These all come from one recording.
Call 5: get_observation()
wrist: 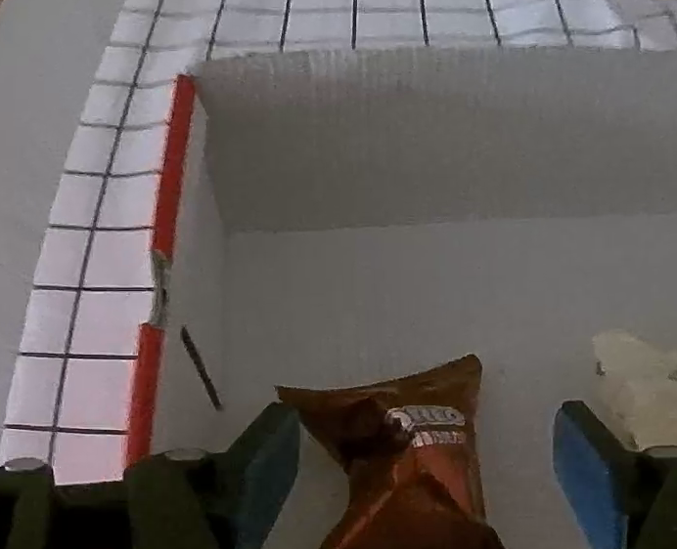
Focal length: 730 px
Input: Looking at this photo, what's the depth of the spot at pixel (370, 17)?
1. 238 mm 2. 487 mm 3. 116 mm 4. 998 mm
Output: 2. 487 mm
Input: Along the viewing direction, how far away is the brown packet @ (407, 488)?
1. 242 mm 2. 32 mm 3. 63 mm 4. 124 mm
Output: 1. 242 mm
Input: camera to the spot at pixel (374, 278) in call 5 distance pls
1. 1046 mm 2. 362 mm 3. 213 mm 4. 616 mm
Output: 2. 362 mm
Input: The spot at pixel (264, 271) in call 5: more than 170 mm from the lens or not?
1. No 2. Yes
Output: 2. Yes
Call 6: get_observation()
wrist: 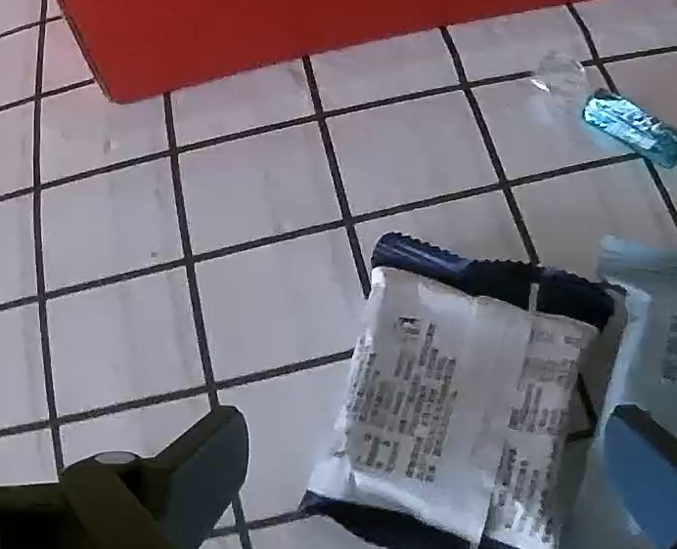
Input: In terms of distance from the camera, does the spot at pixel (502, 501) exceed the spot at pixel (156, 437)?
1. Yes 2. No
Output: 2. No
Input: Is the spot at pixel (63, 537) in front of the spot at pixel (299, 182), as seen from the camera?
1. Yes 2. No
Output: 1. Yes
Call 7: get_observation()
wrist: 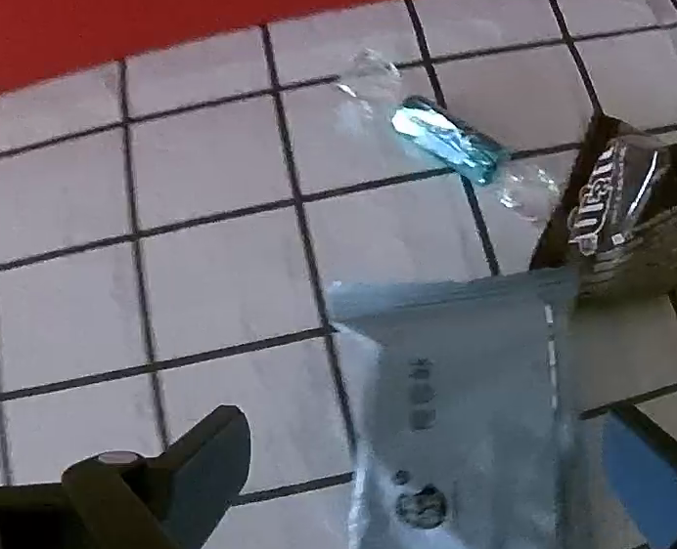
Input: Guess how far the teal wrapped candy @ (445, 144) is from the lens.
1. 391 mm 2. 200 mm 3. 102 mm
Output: 2. 200 mm
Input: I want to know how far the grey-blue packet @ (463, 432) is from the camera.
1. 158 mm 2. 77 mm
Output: 1. 158 mm
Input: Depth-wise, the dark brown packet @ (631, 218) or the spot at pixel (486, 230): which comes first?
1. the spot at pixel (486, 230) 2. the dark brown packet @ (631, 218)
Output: 2. the dark brown packet @ (631, 218)
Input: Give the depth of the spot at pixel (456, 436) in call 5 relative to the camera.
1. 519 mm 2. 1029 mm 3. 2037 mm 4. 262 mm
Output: 4. 262 mm
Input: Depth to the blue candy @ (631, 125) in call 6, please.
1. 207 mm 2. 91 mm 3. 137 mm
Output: 1. 207 mm
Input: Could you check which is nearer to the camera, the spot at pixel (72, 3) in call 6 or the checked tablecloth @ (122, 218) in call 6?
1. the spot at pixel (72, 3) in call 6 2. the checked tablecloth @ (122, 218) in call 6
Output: 1. the spot at pixel (72, 3) in call 6
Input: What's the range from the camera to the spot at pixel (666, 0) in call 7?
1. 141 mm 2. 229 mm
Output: 2. 229 mm
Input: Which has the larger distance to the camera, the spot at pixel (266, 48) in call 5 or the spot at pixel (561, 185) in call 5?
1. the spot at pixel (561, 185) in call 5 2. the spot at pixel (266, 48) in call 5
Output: 2. the spot at pixel (266, 48) in call 5
